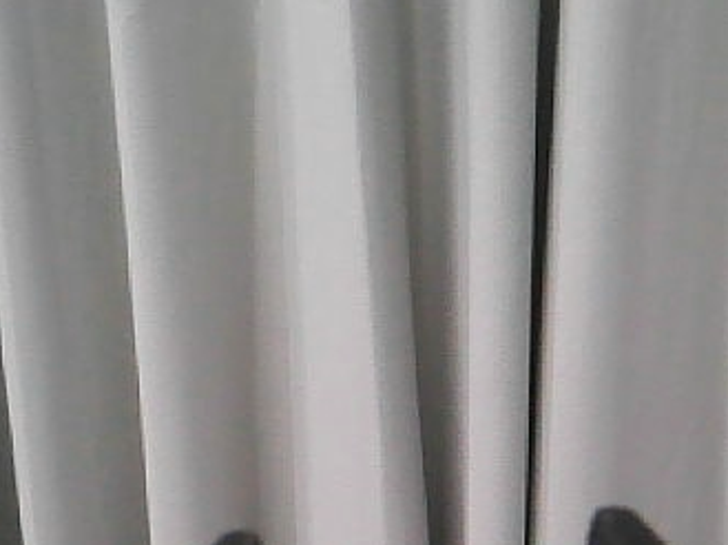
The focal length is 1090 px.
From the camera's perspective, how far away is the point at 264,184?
697 mm

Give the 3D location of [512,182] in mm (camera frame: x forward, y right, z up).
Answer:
(640, 87, 53)

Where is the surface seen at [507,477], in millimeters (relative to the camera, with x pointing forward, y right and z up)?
(660, 88, -125)

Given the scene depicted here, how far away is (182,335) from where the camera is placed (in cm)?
68.9

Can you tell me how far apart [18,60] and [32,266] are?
12.7cm

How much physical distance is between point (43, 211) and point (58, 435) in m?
0.148

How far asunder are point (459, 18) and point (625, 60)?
0.333 feet

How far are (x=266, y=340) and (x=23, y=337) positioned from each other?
154 mm

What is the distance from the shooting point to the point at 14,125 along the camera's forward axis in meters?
0.687

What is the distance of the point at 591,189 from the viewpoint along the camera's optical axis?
2.062 ft

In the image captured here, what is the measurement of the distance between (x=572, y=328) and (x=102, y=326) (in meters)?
0.309

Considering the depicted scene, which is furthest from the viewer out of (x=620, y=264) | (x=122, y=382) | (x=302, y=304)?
(x=122, y=382)

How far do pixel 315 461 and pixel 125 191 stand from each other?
0.674 feet

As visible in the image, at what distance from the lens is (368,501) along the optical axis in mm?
676

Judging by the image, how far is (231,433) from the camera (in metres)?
0.714

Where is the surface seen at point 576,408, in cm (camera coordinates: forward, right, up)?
(64.5, 12.7, -8.1)

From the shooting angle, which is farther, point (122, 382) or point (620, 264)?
point (122, 382)

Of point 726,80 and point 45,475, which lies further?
point 45,475

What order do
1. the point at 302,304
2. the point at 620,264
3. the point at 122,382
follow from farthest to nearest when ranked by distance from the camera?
the point at 122,382
the point at 302,304
the point at 620,264

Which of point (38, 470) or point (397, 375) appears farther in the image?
point (38, 470)

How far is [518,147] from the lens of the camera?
63.8cm

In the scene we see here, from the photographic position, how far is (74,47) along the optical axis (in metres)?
0.698

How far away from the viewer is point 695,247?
25.76 inches
